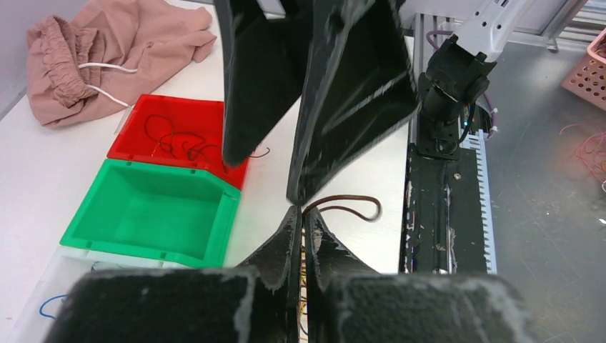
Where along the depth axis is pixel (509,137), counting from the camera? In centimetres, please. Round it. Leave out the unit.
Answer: 54
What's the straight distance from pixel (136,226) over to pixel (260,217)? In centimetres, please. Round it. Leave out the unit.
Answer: 18
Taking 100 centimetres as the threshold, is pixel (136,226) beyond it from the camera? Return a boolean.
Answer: false
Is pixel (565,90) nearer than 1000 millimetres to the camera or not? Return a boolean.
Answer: true
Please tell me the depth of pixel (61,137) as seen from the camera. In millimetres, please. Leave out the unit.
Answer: 519
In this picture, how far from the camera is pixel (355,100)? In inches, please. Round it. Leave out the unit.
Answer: 6
